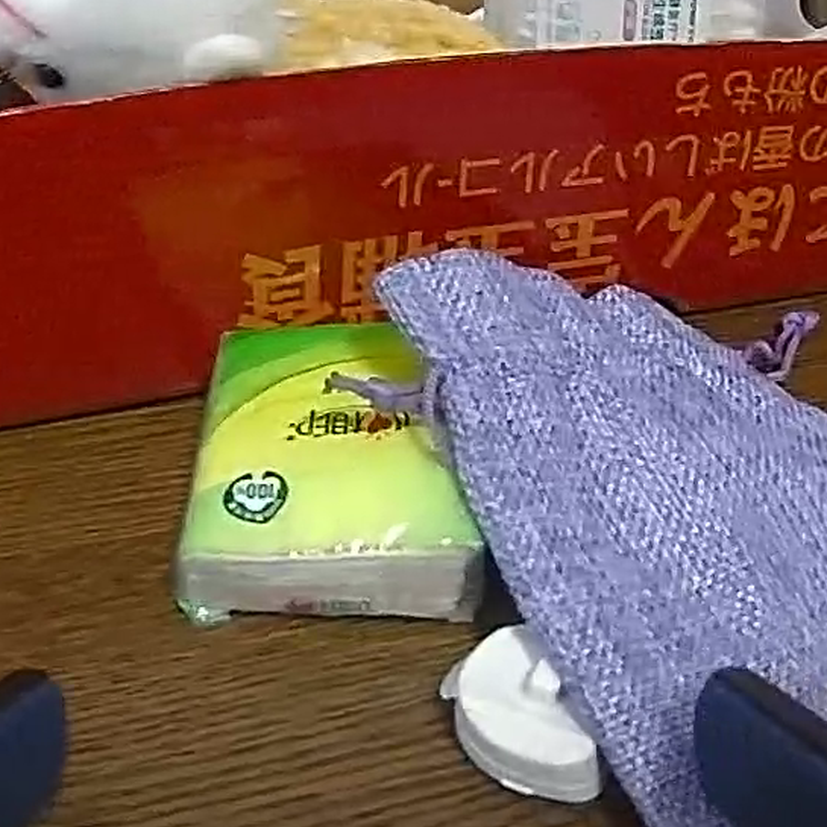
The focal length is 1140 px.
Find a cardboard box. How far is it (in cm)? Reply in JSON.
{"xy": [49, 258], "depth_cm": 21.2}
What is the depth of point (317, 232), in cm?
22.5
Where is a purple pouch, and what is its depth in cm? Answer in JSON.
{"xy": [680, 519], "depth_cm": 18.6}
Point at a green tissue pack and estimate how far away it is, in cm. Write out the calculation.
Position in the image: (317, 506)
Edge pixels: (194, 473), (450, 471)
Size in pixels = √((450 - 194)² + (473 - 471)²) = 256 px
True size ≈ 4.4 cm
Distance = focal length × true size / size in pixels = 1140 × 4.4 / 256 = 19.6 cm
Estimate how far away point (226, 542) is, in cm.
18.2
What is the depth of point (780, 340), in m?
0.26
